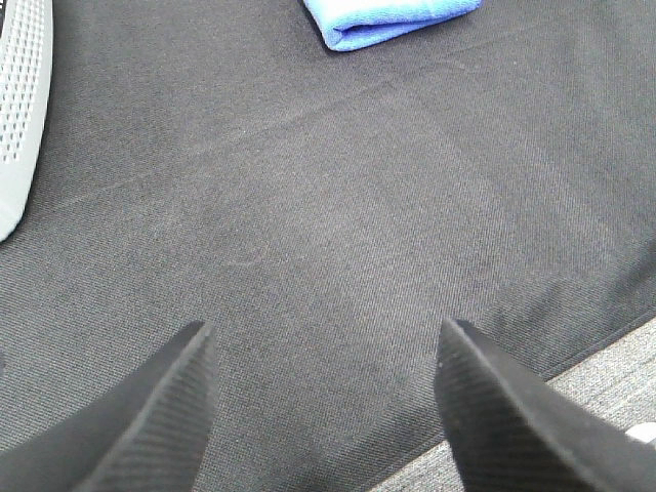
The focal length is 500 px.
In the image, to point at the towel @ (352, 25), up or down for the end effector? Move up in the image.
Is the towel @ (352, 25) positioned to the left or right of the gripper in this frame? Right, I think.
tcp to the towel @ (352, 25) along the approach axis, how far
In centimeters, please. Roughly 39.1 centimeters.
